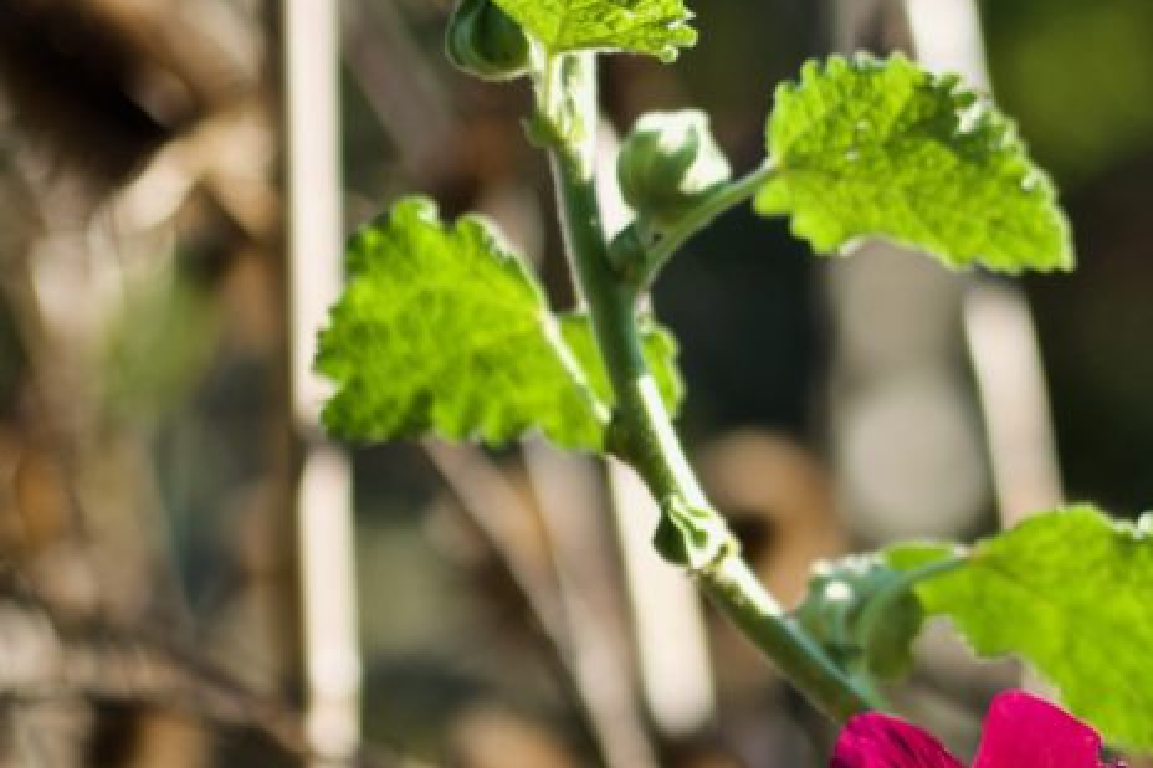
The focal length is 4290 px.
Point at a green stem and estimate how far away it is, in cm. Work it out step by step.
Position in the image: (652, 416)
Edges: (542, 63), (836, 719)
Size in pixels = √((836 - 542)² + (719 - 63)²) = 719 px
Actual size ≈ 10.2 cm
Distance from the camera = focal length × actual size / size in pixels = 4290 × 10.2 / 719 = 60.9 cm
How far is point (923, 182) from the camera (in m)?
0.639
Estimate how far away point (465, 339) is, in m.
0.652
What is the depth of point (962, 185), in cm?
63.6
